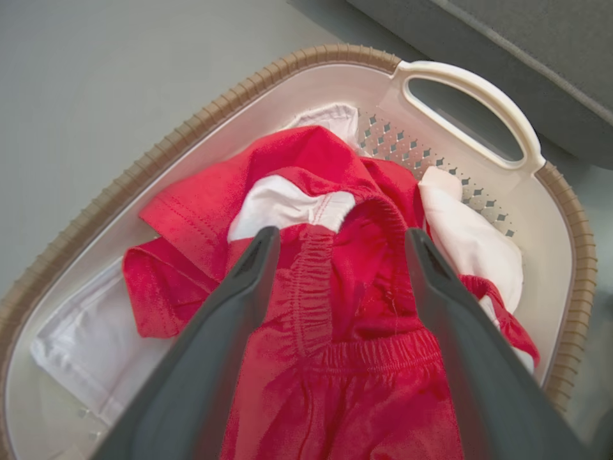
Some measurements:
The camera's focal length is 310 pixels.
How much is the distance from pixel <342, 130> to the clothing at <192, 211>?
Just about 12.5 centimeters.
Compared to pixel <342, 130>, how much farther from the lens is pixel <68, 29>?
Pixel <68, 29> is farther by 13.1 centimeters.
Pick the farther one: the clothing at <192, 211> or pixel <421, 170>.
Pixel <421, 170> is further away.
Could you estimate how far pixel <52, 187> is from the camera?
Maybe 29.2 centimeters.
how far away is pixel <44, 92> from the camera in this shot
Pixel <44, 92> sits about 32.4 centimeters away.
please estimate depth for pixel <285, 66>
It's 17.3 centimeters away.
